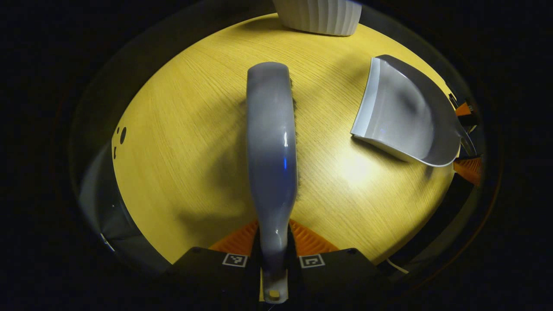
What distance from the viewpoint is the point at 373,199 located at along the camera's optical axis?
138 millimetres

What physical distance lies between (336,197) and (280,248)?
0.317 feet

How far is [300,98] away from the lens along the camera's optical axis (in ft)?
0.488

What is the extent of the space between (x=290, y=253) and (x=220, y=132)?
0.154 m

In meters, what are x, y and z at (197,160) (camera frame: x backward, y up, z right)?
(-0.158, -0.004, -0.103)

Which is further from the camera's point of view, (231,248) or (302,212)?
(302,212)

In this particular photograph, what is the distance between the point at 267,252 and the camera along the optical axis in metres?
0.074

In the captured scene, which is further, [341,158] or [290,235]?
[341,158]

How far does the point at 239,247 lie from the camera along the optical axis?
0.072 meters

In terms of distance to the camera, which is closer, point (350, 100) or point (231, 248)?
point (231, 248)

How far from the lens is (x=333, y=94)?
0.480 feet

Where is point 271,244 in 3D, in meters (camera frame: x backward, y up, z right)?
(-0.077, -0.068, -0.004)

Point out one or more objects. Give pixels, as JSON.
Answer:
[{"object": "desk", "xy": [181, 142]}, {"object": "dustpan", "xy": [406, 115]}, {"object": "broom", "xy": [271, 155]}, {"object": "ribbed white bin", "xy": [322, 15]}]

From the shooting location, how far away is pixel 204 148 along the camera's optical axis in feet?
0.514

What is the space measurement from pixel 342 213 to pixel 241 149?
0.150 m

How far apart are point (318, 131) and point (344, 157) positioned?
4.5cm

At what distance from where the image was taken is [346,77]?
0.146 metres

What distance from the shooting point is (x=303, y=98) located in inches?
5.85
